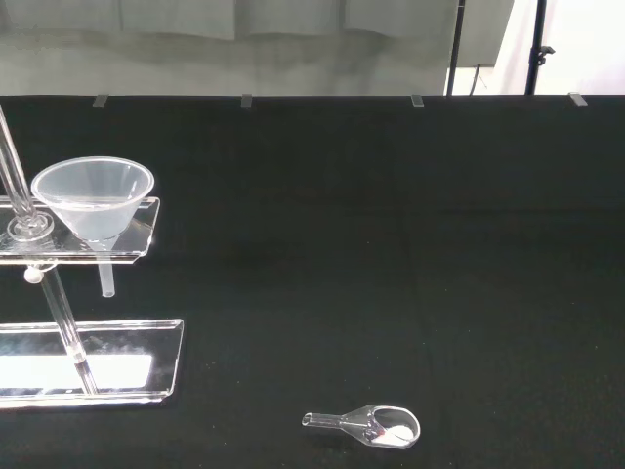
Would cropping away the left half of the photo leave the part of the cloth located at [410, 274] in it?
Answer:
yes
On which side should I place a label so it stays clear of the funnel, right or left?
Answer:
right
